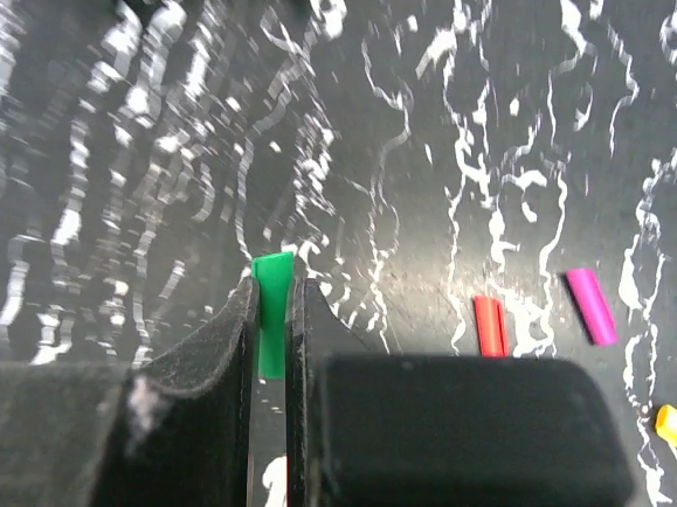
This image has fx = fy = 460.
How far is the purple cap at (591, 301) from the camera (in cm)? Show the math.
Actual size ≈ 4.1 cm
Opposite edges: (578, 269), (609, 344)
Size in pixels = √((609 - 578)² + (344 - 269)²) = 81 px
Distance from the camera = focal length × actual size / size in pixels = 460 × 4.1 / 81 = 23.3 cm
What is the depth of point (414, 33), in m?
0.309
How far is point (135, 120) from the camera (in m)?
0.347
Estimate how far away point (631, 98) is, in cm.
26.8
